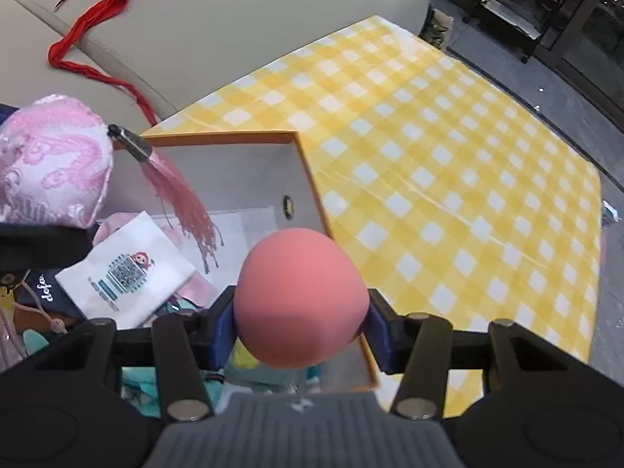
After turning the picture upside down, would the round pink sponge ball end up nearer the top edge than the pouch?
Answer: Yes.
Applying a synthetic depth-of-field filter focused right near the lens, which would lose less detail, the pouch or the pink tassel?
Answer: The pouch.
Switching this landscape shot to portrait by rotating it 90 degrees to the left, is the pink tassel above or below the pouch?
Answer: Above.
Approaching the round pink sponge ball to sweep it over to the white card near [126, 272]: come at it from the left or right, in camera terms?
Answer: Right.
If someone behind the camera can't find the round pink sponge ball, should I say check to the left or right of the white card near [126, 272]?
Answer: Right.
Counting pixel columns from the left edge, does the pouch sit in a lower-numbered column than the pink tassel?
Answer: Yes.
